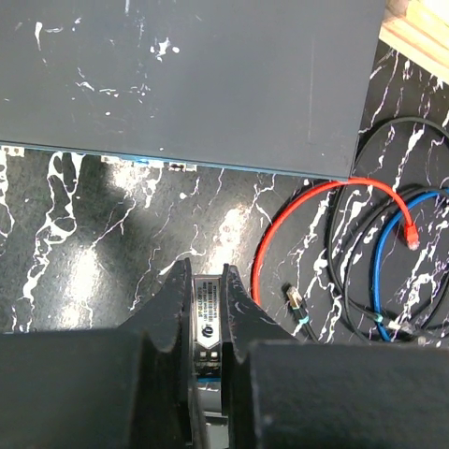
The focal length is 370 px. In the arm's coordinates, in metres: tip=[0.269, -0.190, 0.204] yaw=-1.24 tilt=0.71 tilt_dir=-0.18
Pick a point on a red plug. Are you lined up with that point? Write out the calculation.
Red plug: pixel (412, 236)
Spot straight below the gripper: (127, 196)
Offset right in the image ≈ 0.341 m
Offset up in the image ≈ -0.066 m
Image right, in the arm's axes = (cos(yaw), sin(yaw)) = (cos(-1.24), sin(-1.24)) = (0.325, -0.946)
Image up, in the arm's axes = (-sin(yaw), cos(yaw)) = (0.946, 0.325)
Move = offset right × image right + offset up × image up = 0.341 × (0.325, -0.946) + (-0.066) × (0.946, 0.325) = (0.048, -0.344) m
New position = tip + move = (0.269, -0.190) + (0.048, -0.344) = (0.317, -0.534) m
Length of the move = √(0.048² + (-0.344)²) = 0.347 m
Lined up (within 0.02 m)? 0.347 ≥ 0.02, so no
